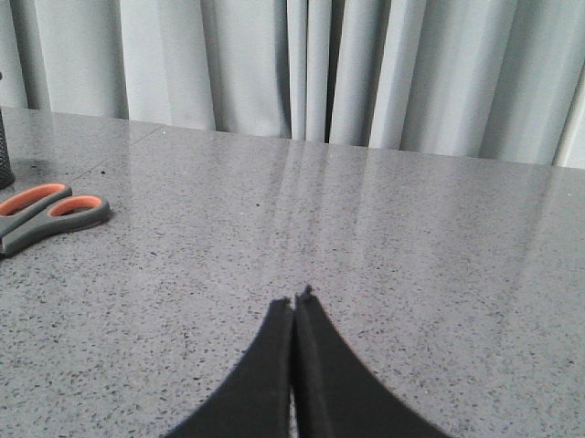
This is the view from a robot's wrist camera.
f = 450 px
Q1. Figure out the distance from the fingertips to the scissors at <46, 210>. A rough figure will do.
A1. The fingertips are 30 cm from the scissors at <46, 210>.

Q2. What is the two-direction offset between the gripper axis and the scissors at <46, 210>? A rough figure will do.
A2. The in-plane displacement from the gripper axis to the scissors at <46, 210> amounts to 19 cm left and 5 cm down.

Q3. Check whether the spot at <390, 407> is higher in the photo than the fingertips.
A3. No.

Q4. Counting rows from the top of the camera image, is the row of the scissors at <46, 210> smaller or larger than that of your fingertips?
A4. The row number is smaller for the scissors at <46, 210>.

